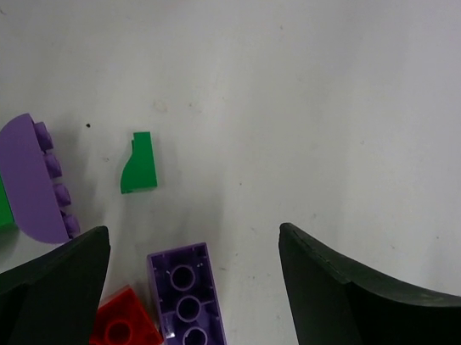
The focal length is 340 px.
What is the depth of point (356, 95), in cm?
25.3
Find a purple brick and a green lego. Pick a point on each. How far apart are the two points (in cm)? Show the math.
Purple brick: pixel (181, 271), depth: about 17.7 cm
Green lego: pixel (139, 171), depth: about 18.2 cm
Difference across the image: about 5.8 cm
Depth difference = 18.2 - 17.7 = 0.5 cm
Total distance = sqrt(difference across the image^2 + depth difference^2) = sqrt(5.8^2 + 0.5^2) = 5.8 cm
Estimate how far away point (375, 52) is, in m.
0.27
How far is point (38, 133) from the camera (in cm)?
15.9
